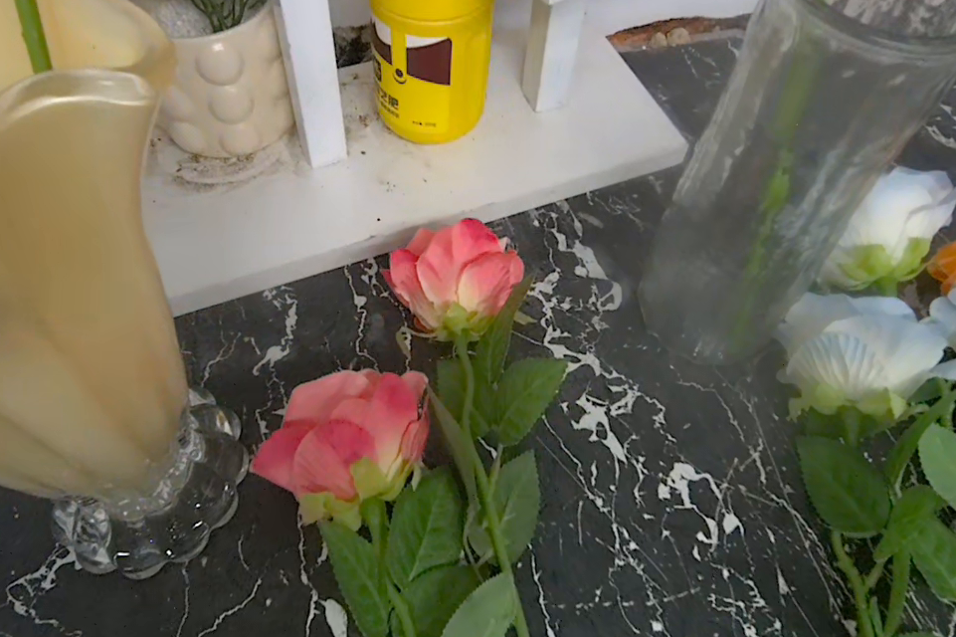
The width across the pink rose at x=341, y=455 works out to 64mm.
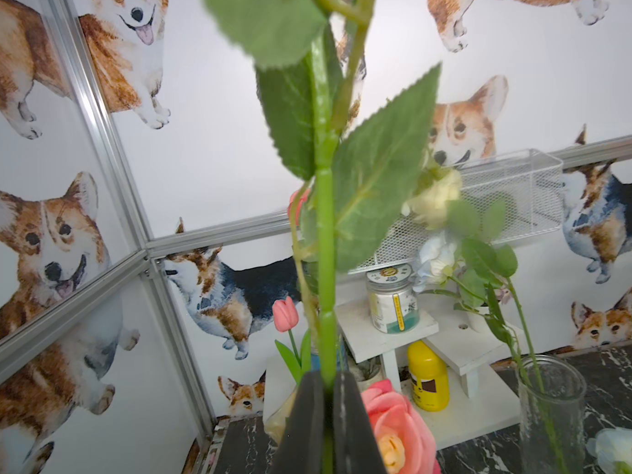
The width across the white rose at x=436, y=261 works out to 51mm.
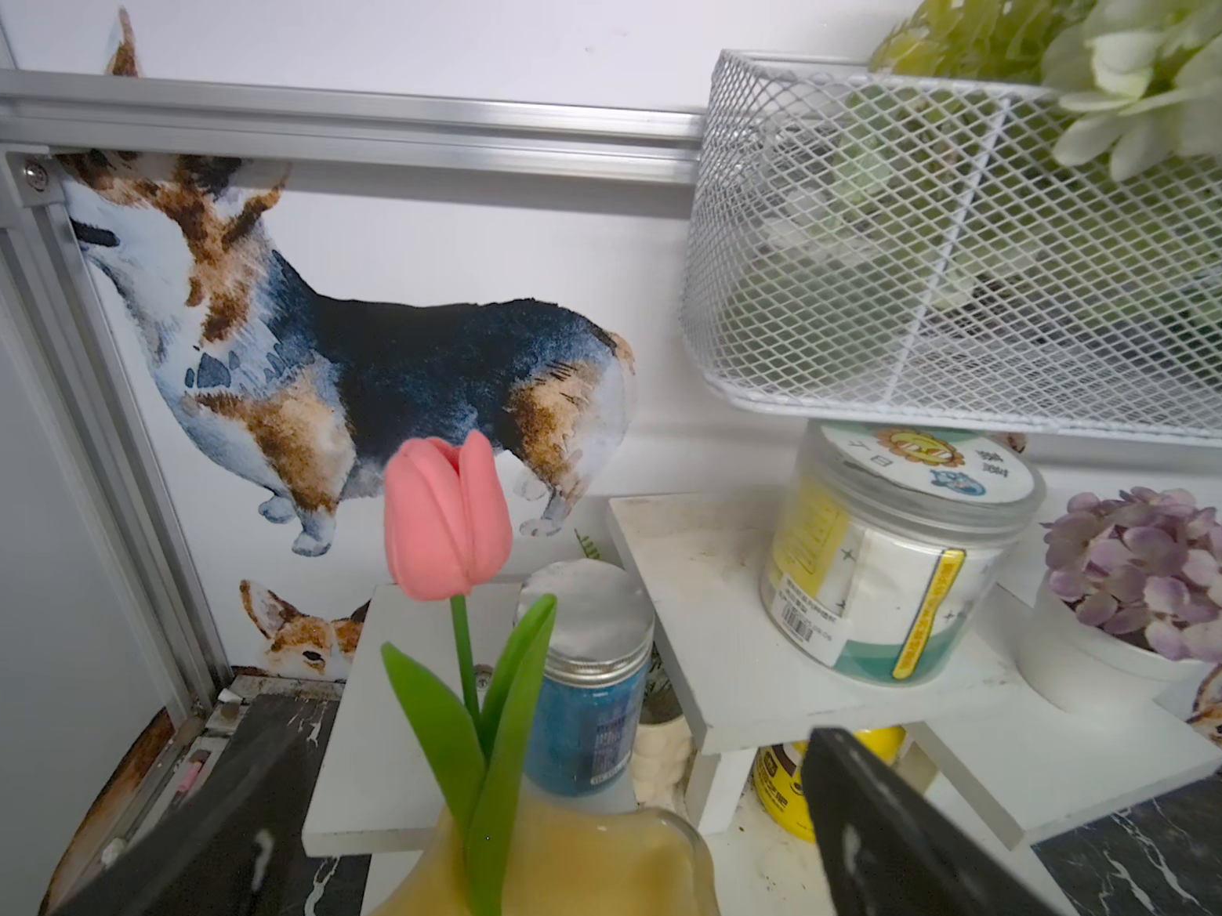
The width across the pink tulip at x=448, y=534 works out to 34mm.
